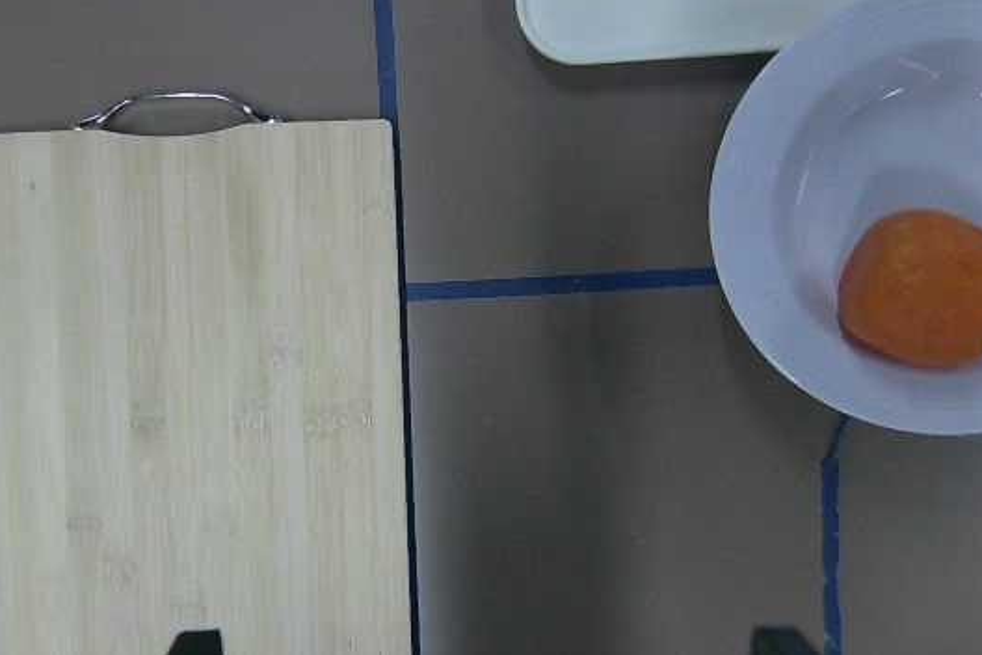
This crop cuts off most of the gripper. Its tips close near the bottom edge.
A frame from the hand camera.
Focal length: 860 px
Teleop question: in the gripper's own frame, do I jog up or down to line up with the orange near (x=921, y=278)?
up
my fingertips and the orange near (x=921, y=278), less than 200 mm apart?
no
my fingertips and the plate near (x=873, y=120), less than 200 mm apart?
no
